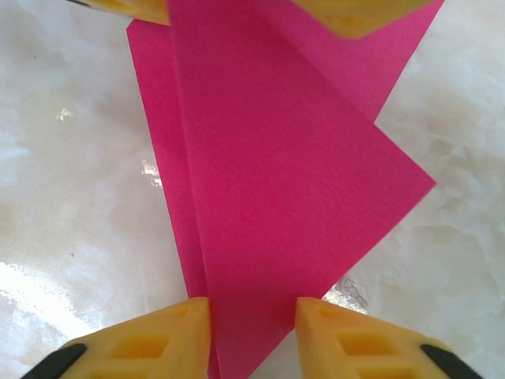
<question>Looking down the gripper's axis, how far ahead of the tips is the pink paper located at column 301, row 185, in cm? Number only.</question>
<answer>3.2</answer>
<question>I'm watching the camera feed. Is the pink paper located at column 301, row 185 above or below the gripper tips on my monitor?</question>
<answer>above</answer>
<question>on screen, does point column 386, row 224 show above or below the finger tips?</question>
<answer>above</answer>
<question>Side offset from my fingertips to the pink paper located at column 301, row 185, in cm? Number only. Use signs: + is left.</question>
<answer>-1.7</answer>
